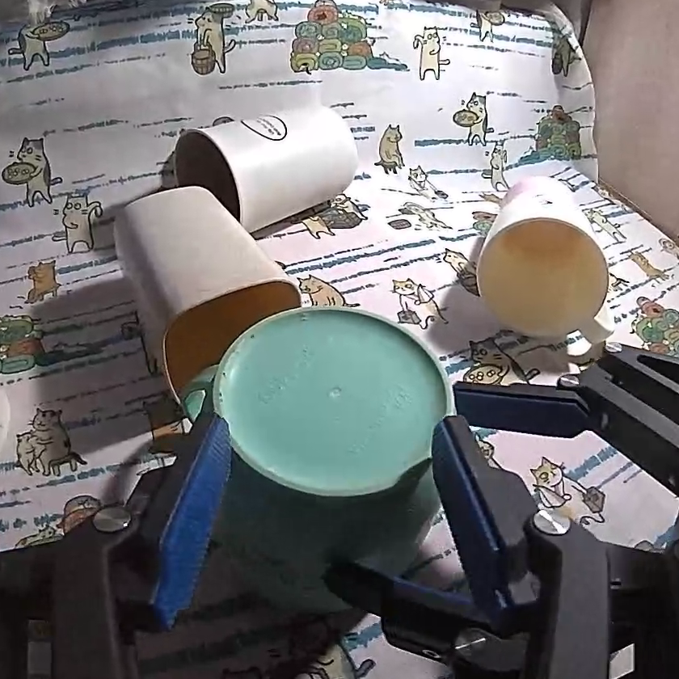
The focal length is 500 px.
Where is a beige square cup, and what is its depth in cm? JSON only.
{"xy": [200, 277], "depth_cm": 20.7}
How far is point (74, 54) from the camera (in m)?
0.289
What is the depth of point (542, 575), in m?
0.067
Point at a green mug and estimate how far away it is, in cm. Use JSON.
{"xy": [331, 401], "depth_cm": 14.0}
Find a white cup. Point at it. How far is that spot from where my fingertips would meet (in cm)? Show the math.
Where the fingertips would meet: pixel (325, 426), depth ≈ 13.1 cm
White cup: pixel (268, 167), depth ≈ 30.0 cm
Ahead = object depth - fingertip depth = 30.0 - 13.1 = 16.9 cm
Right of the fingertips ≈ -3.6 cm
Down from the fingertips ≈ -11.5 cm
Total distance = √(ahead² + right² + down²) = √(16.9² + (-3.6)² + (-11.5)²) = 20.8 cm
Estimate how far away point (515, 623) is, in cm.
6.5
